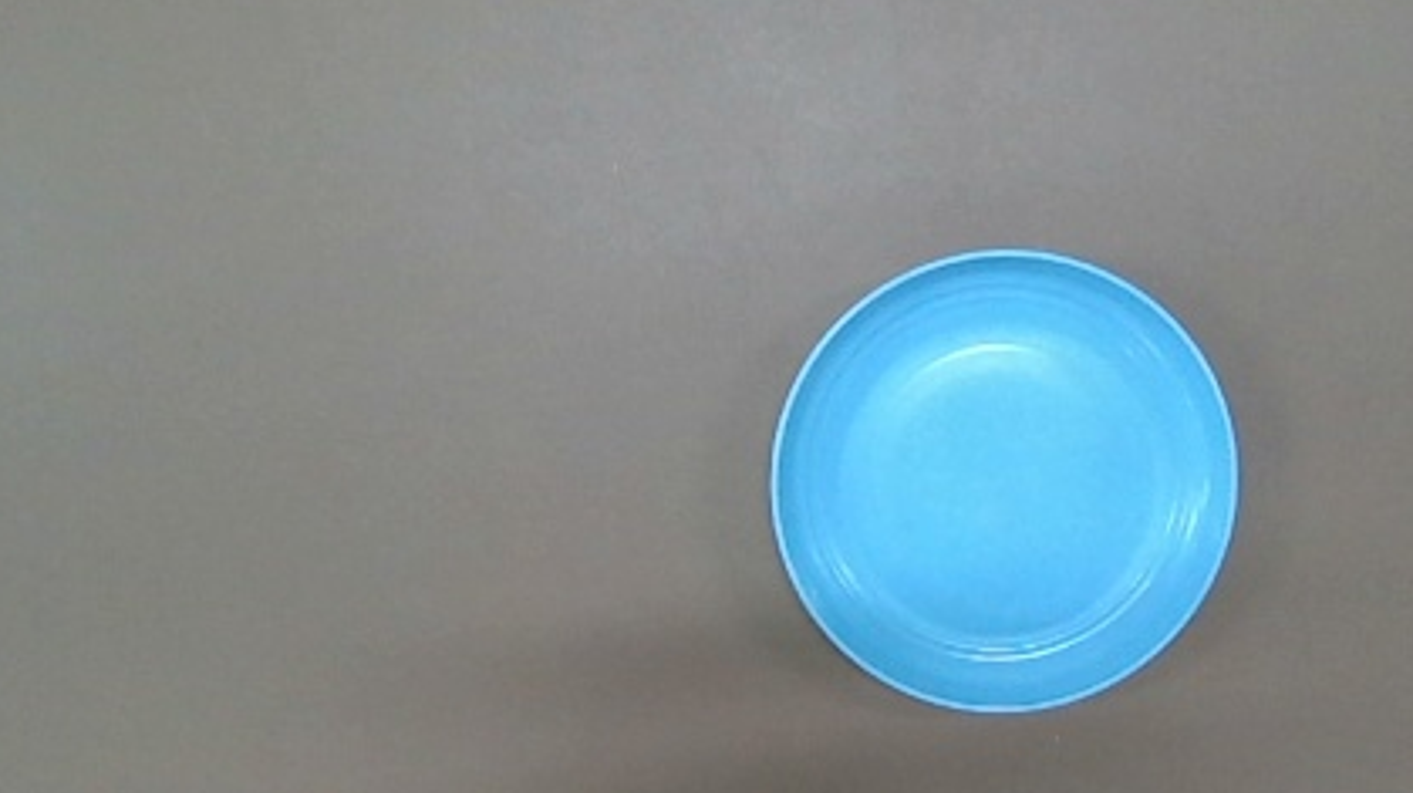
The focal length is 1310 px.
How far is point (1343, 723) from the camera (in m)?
0.591
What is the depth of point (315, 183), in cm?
56.1
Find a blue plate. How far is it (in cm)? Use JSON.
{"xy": [999, 480], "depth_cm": 57.2}
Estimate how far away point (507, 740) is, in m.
0.595
